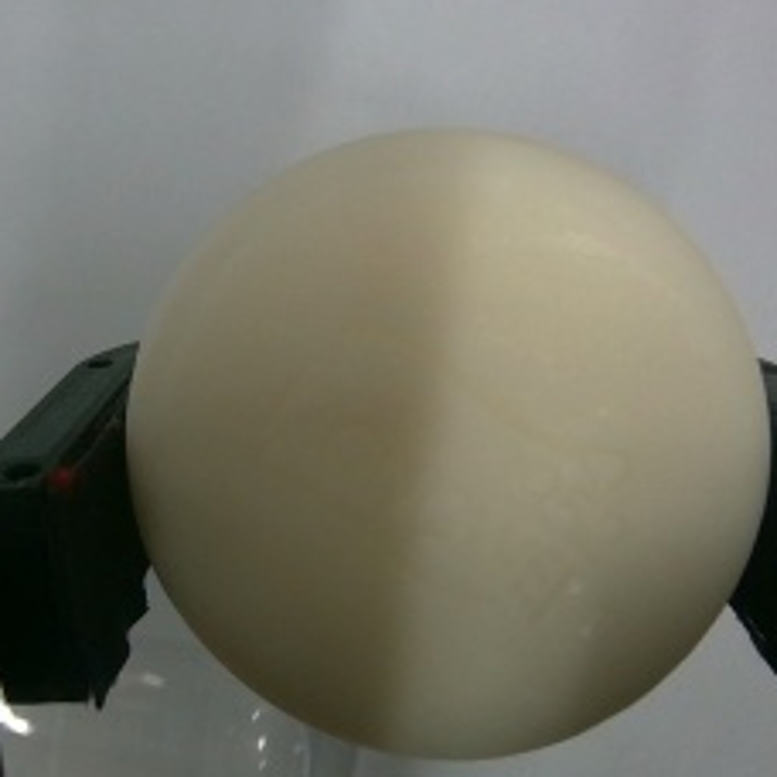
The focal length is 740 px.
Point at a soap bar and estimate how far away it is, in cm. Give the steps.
Pixel: (451, 434)
Edge pixels: (225, 220), (671, 666)
Span in pixels = √((671 - 225)² + (666 - 220)²) = 631 px
Physical span ≈ 6.0 cm
Depth = focal length × physical span / span in pixels = 740 × 6.0 / 631 = 7.0 cm
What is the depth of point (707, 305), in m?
0.068
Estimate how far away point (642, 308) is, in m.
0.065
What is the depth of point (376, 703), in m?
0.070
